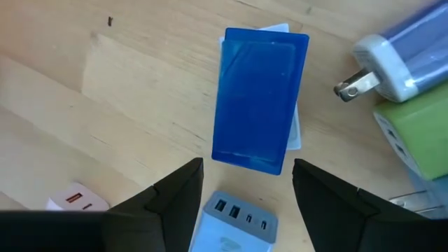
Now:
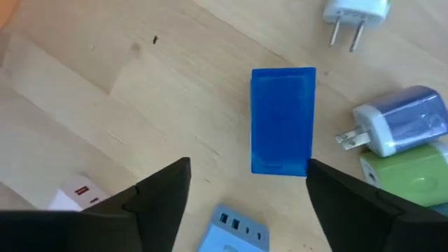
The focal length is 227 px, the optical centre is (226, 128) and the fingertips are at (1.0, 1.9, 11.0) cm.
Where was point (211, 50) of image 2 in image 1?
[171, 18]
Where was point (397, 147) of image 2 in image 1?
[418, 85]
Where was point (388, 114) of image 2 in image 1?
[396, 39]
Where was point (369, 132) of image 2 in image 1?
[375, 72]
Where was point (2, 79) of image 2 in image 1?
out of view
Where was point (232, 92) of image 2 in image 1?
[204, 62]
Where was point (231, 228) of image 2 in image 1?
[228, 217]
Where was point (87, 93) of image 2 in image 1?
[62, 96]
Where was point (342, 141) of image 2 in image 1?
[341, 92]
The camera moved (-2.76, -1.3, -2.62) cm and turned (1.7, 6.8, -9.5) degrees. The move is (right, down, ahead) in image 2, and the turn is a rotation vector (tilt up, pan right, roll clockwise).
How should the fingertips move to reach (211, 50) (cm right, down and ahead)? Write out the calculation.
Match in image 1: (171, 18)
Lens distortion: small
With the camera's turn undone = (171, 18) rotated by (-1.7, -6.8, 9.5) degrees = (162, 13)
Shift in x = 162 − 211 = -49 px
Pixels from centre = 162 − 226 = -64 px
Depth = (focal length × move right − pixels from centre × move ahead) / shift = (227 × (-2.76) − (-64) × (-2.62)) / (-49) = (-626.52 − 167.68) / (-49) = -794.2 / (-49) = 16.2 cm
Right of the camera = (x − centre x) × depth / focal length = (211 − 226) × 16.2 / 227 = -1.1 cm
Down from the camera = (y − centre y) × depth / focal length = (50 − 128) × 16.2 / 227 = -5.6 cm
Offset = (right, down, depth) − fingertips = (-1.1, -5.6, 16.2) − (1.0, 1.9, 11.0) = (-2.1, -7.5, 5.2) cm
Would closing now pinch that exact spot? no
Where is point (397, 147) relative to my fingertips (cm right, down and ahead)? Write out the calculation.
Match in image 1: (418, 85)
Lens distortion: small
With the camera's turn undone = (418, 85) rotated by (-1.7, -6.8, 9.5) degrees = (379, 123)
Shift in y = 123 − 147 = -24 px
Pixels from centre = 123 − 128 = -5 px
Depth = (focal length × move down − pixels from centre × move ahead) / shift = (227 × (-1.3) − (-5) × (-2.62)) / (-24) = (-295.1 − 13.1) / (-24) = -308.2 / (-24) = 12.8 cm
Right of the camera ≈ 9.8 cm
Down from the camera ≈ 1.1 cm
Offset = (right, down, depth) − fingertips = (9.8, 1.1, 12.8) − (1.0, 1.9, 11.0) = (8.8, -0.8, 1.8) cm
Would closing now pinch that exact spot? no
